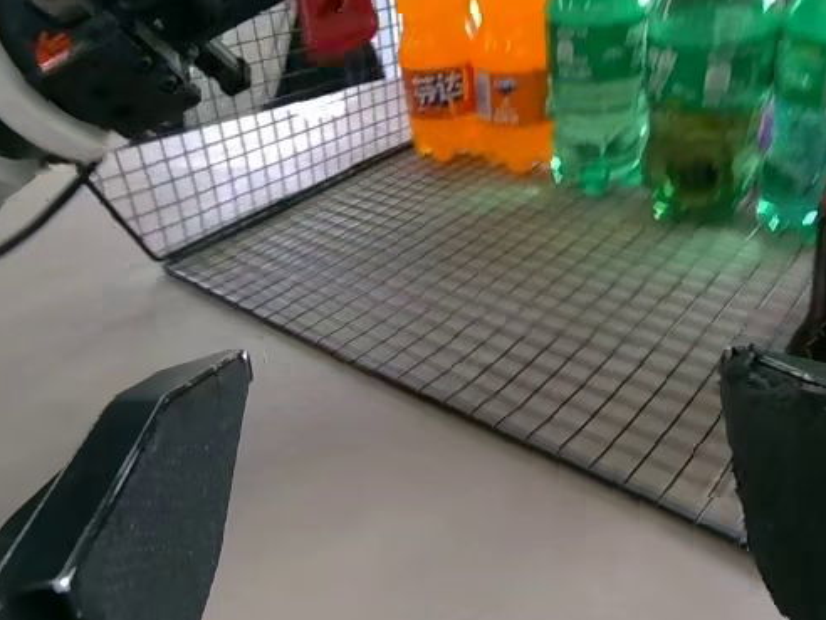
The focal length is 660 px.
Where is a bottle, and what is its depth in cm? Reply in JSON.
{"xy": [717, 14], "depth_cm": 30.4}
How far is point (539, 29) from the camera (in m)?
0.391
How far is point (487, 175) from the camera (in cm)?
45.0
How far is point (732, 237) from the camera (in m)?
0.339
